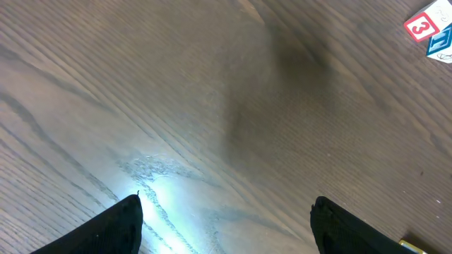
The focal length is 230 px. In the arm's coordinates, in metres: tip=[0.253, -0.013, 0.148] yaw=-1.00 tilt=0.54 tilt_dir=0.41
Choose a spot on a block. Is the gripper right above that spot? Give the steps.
Block: pixel (432, 18)
Where the gripper would land: (212, 168)
Offset right in the image ~ 0.238 m
Offset up in the image ~ 0.168 m
Image right, in the arm's axes = (cos(yaw), sin(yaw)) = (cos(-1.00), sin(-1.00)) = (0.540, -0.841)
Image up, in the arm's axes = (-sin(yaw), cos(yaw)) = (0.841, 0.540)
Move = offset right * image right + offset up * image up = 0.238 * (0.540, -0.841) + 0.168 * (0.841, 0.540) = (0.270, -0.109) m
Target = tip + move = (0.253, -0.013) + (0.270, -0.109) = (0.523, -0.122) m
Length of the move = sqrt(0.270**2 + (-0.109)**2) = 0.291 m
Lined up (within 0.02 m)? 0.291 >= 0.02, so no
